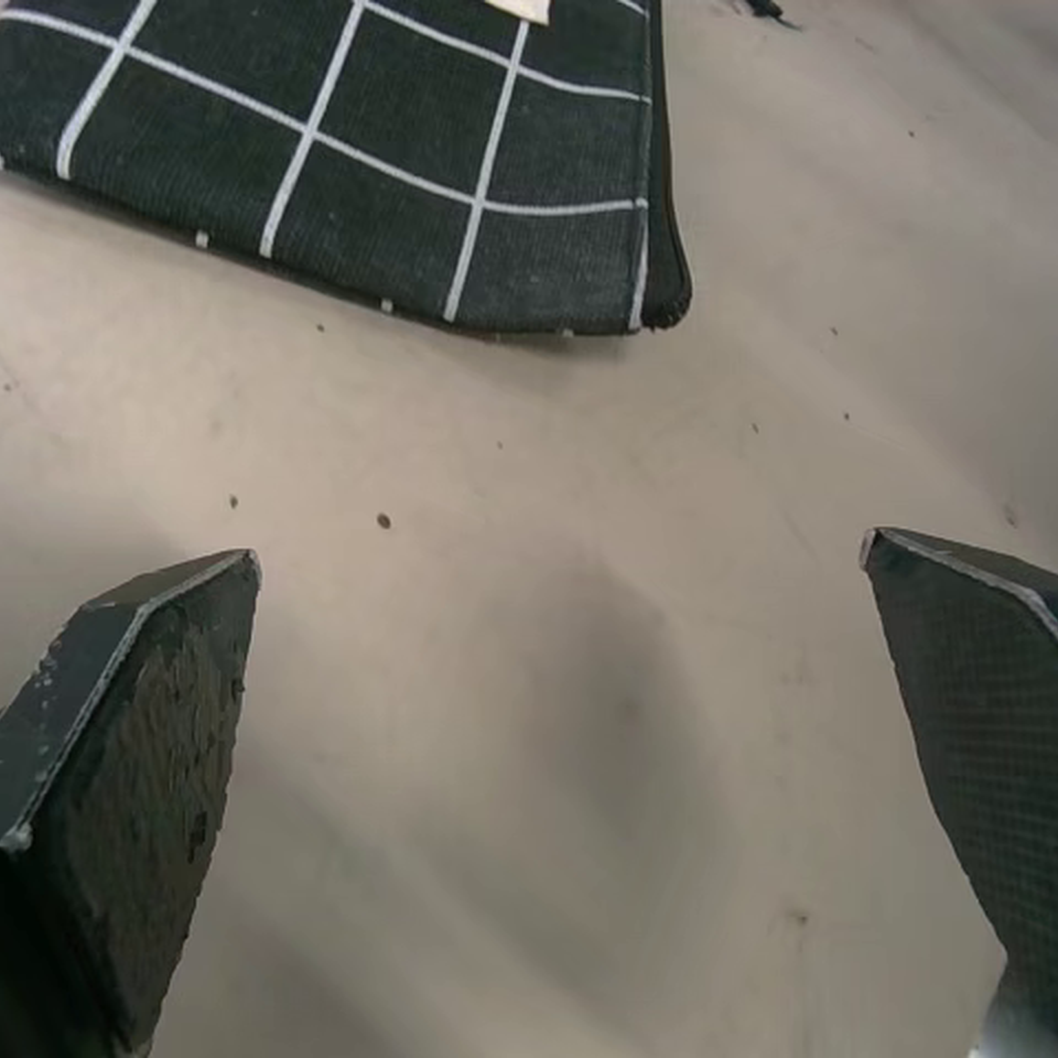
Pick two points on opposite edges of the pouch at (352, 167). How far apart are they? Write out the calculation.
Actual size ≈ 12.0 cm
Edges: (3, 167), (671, 167)
Apparent size = 671 - 3 = 668 px
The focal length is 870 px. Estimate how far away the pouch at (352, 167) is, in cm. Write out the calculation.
Depth = focal length × actual size / apparent size = 870 × 12.0 / 668 = 15.6 cm
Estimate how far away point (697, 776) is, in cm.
12.6
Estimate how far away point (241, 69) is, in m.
0.148
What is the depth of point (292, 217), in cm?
14.1
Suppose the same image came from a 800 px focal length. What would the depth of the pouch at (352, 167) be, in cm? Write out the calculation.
Depth = focal length × actual size / apparent size = 800 × 12.0 / 668 = 14.4 cm
